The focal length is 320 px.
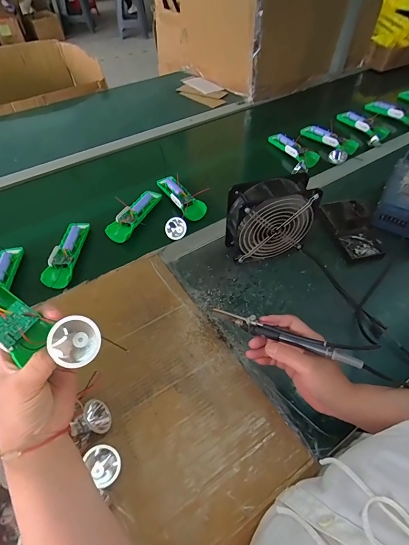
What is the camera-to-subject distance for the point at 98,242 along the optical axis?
0.642 metres

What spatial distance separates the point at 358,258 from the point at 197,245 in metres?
0.302

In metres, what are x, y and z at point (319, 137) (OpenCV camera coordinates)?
(0.280, -0.328, 0.770)

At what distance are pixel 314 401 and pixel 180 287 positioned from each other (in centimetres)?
28.3

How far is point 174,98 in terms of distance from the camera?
95.9 cm

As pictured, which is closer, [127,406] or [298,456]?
[298,456]

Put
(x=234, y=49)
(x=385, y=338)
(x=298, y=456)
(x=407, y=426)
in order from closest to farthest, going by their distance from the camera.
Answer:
(x=407, y=426) → (x=298, y=456) → (x=385, y=338) → (x=234, y=49)

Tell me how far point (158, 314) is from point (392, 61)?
0.651 metres

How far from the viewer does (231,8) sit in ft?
2.339

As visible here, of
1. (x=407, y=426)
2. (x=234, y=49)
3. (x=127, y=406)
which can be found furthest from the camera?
(x=234, y=49)

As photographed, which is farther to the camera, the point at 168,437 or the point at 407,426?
the point at 168,437

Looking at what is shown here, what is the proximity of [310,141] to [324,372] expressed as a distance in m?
0.652

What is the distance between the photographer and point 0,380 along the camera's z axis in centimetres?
27.3

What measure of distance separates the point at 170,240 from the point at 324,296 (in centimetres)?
30.8

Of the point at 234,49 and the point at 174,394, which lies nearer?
the point at 174,394

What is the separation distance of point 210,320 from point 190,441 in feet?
0.599

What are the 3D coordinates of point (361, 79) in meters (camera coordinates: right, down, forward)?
(0.381, -0.468, 0.767)

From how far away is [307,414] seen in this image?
0.426 meters

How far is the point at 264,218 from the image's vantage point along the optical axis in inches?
20.46

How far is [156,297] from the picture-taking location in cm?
54.7

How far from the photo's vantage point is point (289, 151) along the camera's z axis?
75.6 centimetres

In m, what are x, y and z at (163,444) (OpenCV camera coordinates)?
(-0.052, 0.219, 0.402)

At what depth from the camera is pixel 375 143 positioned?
70.9 cm
